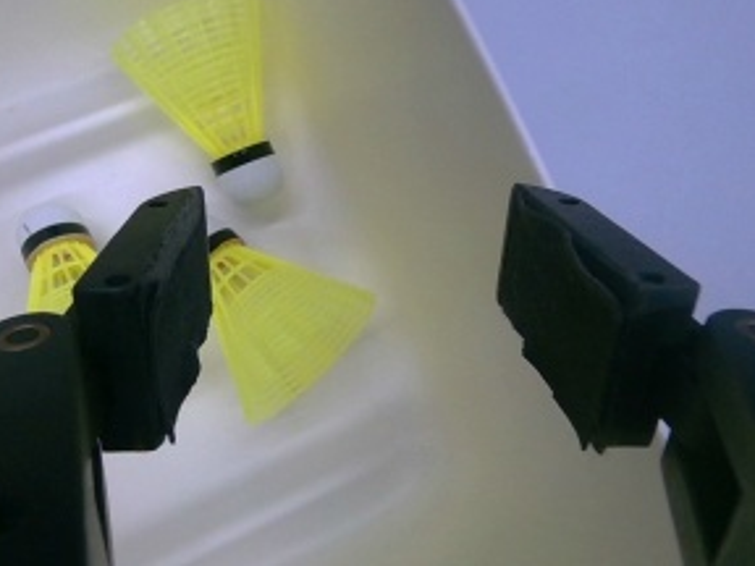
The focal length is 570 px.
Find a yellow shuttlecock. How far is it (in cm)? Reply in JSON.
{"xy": [292, 315], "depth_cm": 22.7}
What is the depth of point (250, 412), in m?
0.230
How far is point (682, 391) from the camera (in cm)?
7.5
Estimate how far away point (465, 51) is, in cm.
28.2
